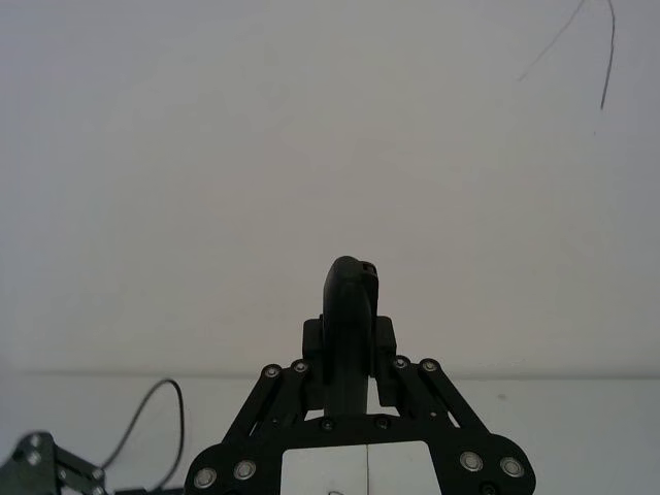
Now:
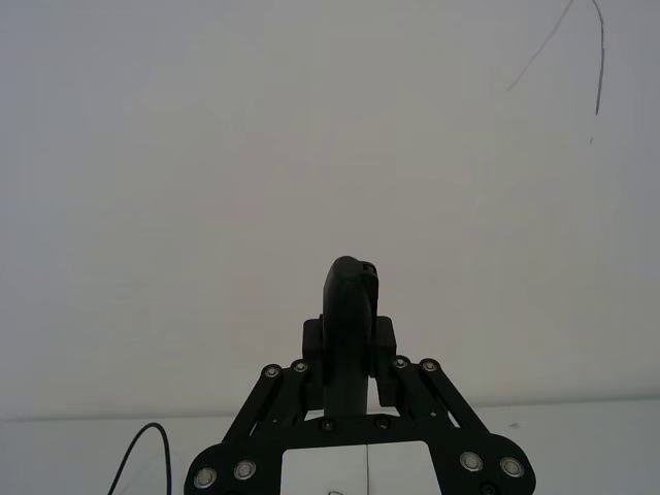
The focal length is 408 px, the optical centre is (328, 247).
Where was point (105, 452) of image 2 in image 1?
[121, 402]
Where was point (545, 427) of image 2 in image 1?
[535, 400]
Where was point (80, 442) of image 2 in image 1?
[97, 392]
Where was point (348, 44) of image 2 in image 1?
out of view
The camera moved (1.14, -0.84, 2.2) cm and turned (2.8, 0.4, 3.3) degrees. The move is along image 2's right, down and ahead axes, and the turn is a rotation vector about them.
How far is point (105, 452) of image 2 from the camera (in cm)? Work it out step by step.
Same point in image 1: (121, 402)
Lens distortion: small
Corrected for the turn = (121, 402) rotated by (-2.8, -0.4, -3.3) degrees = (123, 438)
Parallax in x = 123 - 105 = 18 px
Pixels from centre = 123 - 328 = -205 px
Depth = (focal length · move right - pixels from centre · move ahead) / parallax = (408 · 1.14 - (-205) · 2.2) / 18 = (465.12 - (-451)) / 18 = 916.12 / 18 = 50.9 cm
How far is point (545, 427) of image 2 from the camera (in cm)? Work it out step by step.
Same point in image 1: (535, 400)
Lens distortion: small
Corrected for the turn = (535, 400) rotated by (-2.8, -0.4, -3.3) degrees = (545, 410)
Parallax in y = 410 - 427 = -17 px
Pixels from centre = 410 - 247 = 163 px
Depth = (focal length · move down - pixels from centre · move ahead) / parallax = (408 · (-0.84) - 163 · 2.2) / (-17) = (-342.72 - 358.6) / (-17) = -701.32 / (-17) = 41.3 cm
